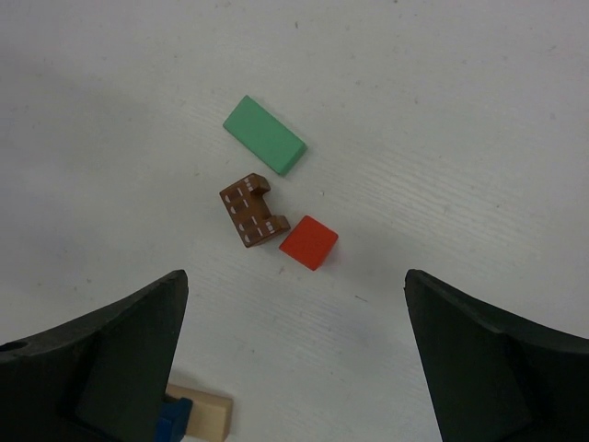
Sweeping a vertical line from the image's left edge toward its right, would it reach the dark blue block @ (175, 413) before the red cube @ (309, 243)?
yes
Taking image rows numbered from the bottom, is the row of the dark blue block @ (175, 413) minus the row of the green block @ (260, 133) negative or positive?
negative
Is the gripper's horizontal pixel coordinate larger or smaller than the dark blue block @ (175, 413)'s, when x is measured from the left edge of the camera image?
larger
